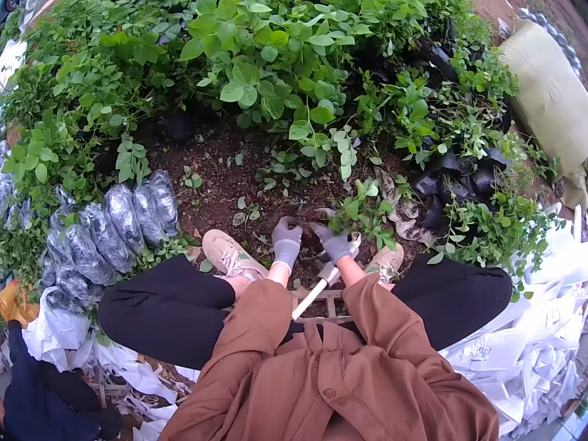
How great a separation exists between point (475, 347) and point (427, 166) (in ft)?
2.269

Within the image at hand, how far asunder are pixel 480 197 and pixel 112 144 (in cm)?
108.7

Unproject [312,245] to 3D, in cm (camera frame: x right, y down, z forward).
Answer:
(5.4, 7.3, 69.7)

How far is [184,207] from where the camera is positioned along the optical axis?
663 millimetres

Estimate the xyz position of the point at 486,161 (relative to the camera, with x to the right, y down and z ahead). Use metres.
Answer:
(0.605, -0.187, 0.554)

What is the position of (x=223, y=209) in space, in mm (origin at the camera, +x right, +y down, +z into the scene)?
(-200, -32, 666)

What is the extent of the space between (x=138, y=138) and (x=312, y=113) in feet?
1.896

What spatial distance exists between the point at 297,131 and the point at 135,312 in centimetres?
43.5

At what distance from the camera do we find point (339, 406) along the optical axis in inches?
6.95

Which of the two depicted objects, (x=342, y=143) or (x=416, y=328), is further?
(x=342, y=143)

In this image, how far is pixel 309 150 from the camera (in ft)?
1.860

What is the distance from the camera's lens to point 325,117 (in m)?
0.420

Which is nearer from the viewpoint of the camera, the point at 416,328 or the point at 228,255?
the point at 416,328

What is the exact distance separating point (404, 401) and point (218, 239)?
57.9 cm

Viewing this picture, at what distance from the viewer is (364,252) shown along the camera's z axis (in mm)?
721

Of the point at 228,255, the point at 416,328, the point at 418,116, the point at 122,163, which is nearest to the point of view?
the point at 416,328

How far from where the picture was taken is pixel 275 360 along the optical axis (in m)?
0.279

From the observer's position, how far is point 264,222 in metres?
0.679

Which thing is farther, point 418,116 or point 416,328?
point 418,116

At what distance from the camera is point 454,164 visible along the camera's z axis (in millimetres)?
573

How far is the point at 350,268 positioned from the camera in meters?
0.511

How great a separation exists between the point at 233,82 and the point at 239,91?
1.9 centimetres

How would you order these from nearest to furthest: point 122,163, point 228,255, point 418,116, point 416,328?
point 416,328
point 418,116
point 122,163
point 228,255
